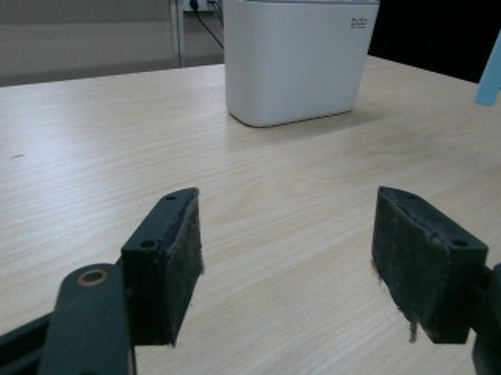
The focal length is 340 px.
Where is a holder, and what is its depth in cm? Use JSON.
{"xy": [295, 60], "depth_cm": 30.7}
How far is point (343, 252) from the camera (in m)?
0.193
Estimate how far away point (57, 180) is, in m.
0.235
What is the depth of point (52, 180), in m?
0.235
